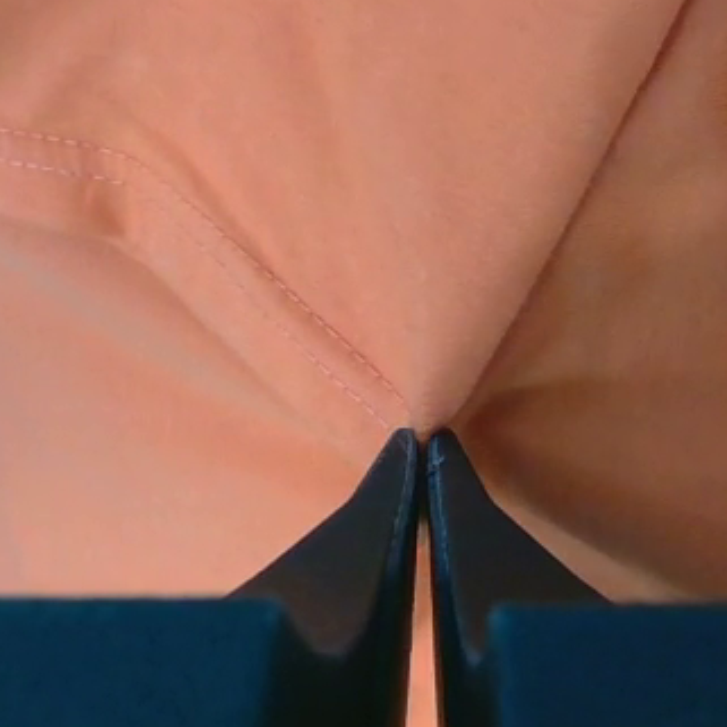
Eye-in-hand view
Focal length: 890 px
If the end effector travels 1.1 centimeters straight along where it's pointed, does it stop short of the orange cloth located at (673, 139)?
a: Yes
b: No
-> a
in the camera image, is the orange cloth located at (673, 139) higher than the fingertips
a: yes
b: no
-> a
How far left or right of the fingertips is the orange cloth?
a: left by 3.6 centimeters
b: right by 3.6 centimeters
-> b
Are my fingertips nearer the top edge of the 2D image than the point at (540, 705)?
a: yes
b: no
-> a
